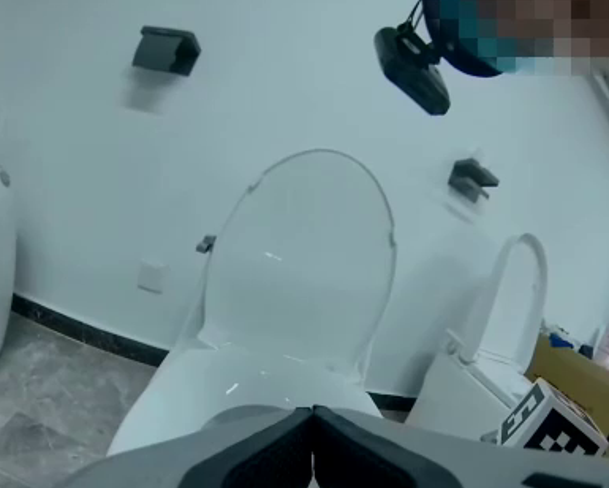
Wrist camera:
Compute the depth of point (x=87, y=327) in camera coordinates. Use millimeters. 661
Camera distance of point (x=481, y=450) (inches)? 1.8
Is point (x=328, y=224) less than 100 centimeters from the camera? Yes.
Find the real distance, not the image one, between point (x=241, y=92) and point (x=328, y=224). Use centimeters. 54.3
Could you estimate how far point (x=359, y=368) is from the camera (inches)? 17.4
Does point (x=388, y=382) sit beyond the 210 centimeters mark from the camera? No.
